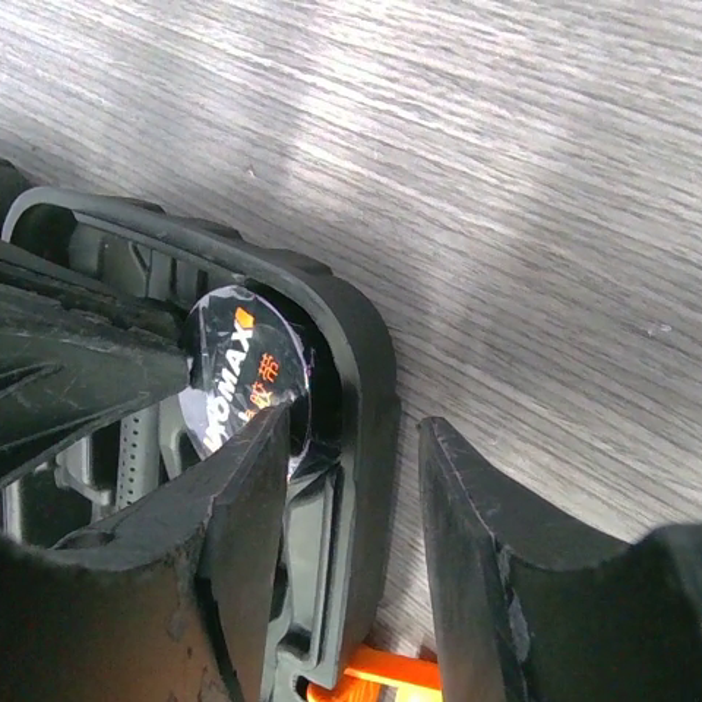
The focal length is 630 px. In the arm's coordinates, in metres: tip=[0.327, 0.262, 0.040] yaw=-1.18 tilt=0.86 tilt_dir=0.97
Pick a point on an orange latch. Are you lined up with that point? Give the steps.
Orange latch: at (376, 669)
Spot straight below the gripper: (351, 424)
Gap right in the image: about 0.003 m
Gap up in the image: about -0.069 m
Image right, in the arm's axes = (cos(yaw), sin(yaw)) = (cos(-1.18), sin(-1.18)) = (0.381, -0.925)
Image up, in the arm's axes = (-sin(yaw), cos(yaw)) = (0.925, 0.381)
Move = gap right * image right + gap up * image up = 0.003 * (0.381, -0.925) + (-0.069) * (0.925, 0.381) = (-0.063, -0.029) m
Target = tip + move = (0.327, 0.262) + (-0.063, -0.029) = (0.264, 0.233) m
Distance to move = sqrt((-0.063)^2 + (-0.029)^2) = 0.069 m
Lined up (within 0.02 m)? 0.069 >= 0.02, so no
